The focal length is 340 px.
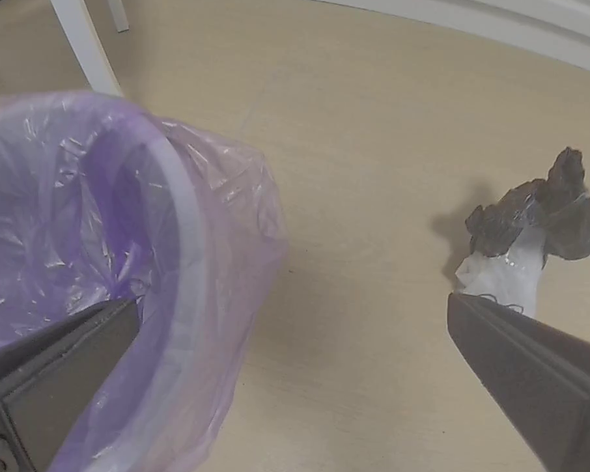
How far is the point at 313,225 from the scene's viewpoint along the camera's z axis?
1.346ft

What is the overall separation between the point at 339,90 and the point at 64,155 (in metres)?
0.43

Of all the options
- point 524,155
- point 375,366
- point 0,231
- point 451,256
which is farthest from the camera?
point 524,155

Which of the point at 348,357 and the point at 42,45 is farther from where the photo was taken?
the point at 42,45

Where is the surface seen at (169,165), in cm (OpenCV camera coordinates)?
(-6.0, -3.2, 15.3)

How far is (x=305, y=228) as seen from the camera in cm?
40.9

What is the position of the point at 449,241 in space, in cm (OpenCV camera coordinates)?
(18.8, 1.4, 40.1)

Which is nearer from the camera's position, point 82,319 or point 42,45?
point 82,319

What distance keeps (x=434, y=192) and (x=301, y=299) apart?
0.723 feet

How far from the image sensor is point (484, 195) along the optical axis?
42.7cm

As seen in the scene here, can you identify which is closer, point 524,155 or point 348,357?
point 348,357

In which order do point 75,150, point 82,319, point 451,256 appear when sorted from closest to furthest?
point 82,319, point 75,150, point 451,256

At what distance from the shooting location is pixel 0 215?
0.656 feet

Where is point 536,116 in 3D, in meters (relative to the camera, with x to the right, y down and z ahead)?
(0.426, -0.182, 0.488)

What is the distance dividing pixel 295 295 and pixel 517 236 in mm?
234

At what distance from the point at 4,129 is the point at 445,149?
1.665 ft

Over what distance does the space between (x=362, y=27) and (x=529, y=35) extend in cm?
36.2

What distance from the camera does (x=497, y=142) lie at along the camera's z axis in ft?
1.52

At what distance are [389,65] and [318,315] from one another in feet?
1.44

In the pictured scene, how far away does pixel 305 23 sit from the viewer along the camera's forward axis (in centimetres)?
58.2

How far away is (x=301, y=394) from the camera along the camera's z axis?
0.34 meters

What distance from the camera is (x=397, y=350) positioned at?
1.161 feet

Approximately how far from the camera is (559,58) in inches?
21.57
